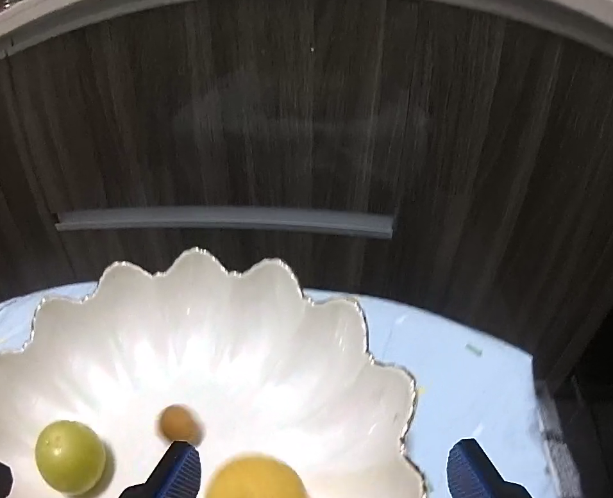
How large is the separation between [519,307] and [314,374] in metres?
0.513

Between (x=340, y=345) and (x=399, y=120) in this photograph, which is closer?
(x=340, y=345)

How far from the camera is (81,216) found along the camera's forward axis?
0.613 m

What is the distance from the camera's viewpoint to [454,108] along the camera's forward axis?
448mm

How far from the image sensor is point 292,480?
161 millimetres

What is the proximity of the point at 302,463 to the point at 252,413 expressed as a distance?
51 mm

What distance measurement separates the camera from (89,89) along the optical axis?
0.476 m

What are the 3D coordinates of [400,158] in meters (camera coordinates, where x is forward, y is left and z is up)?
(0.500, -0.120, 0.122)

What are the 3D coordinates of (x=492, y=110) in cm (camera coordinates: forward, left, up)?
(43.7, -22.4, 18.5)

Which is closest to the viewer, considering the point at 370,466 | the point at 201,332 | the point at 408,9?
the point at 370,466

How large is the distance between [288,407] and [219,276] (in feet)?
0.340

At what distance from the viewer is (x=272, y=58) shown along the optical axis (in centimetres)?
44.5

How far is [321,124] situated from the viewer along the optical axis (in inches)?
19.26

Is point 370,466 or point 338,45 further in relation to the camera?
point 338,45

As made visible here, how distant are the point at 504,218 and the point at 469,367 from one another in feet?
1.078

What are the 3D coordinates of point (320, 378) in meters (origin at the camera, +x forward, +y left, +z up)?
(0.237, -0.009, -0.081)

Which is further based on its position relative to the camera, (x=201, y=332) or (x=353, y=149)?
(x=353, y=149)

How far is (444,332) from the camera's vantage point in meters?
0.298

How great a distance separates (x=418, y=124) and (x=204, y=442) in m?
0.425

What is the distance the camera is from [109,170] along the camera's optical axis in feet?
1.826

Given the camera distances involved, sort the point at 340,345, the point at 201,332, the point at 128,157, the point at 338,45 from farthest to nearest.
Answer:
the point at 128,157
the point at 338,45
the point at 201,332
the point at 340,345

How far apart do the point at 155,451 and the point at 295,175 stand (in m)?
0.400

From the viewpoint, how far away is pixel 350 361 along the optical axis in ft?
0.741
